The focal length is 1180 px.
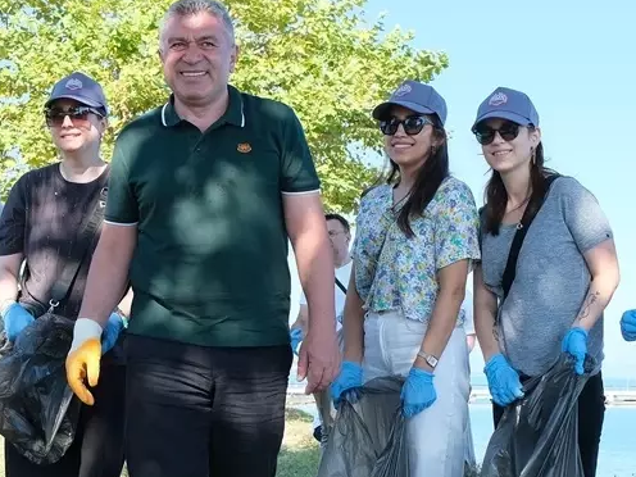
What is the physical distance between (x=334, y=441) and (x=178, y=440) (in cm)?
51

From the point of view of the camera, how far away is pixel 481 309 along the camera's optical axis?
3.90 m

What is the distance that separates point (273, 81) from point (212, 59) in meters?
14.0

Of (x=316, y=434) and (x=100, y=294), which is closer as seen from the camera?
(x=100, y=294)

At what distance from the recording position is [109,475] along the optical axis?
13.5ft

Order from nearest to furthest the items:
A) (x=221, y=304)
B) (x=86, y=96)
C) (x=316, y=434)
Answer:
(x=221, y=304), (x=86, y=96), (x=316, y=434)

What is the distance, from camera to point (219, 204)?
3473 millimetres

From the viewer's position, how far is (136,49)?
54.2 ft

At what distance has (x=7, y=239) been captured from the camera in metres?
4.15

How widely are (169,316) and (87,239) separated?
767 mm

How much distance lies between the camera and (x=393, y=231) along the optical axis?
12.5 feet

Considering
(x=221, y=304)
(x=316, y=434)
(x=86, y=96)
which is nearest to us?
(x=221, y=304)

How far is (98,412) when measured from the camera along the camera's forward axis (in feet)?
13.4

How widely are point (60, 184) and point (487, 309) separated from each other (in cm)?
154

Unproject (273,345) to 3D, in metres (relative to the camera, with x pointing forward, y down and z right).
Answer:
(3.53, 0.32, -0.13)

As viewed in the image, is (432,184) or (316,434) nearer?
(432,184)

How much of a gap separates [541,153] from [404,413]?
991 mm

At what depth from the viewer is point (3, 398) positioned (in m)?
3.86

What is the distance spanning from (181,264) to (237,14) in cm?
1615

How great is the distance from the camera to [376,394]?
11.9ft

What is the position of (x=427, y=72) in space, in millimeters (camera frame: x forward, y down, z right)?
(20493, -2853, 1880)

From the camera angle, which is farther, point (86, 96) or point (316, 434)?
point (316, 434)

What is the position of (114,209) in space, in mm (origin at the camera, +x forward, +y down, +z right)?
(3584, -88, -620)
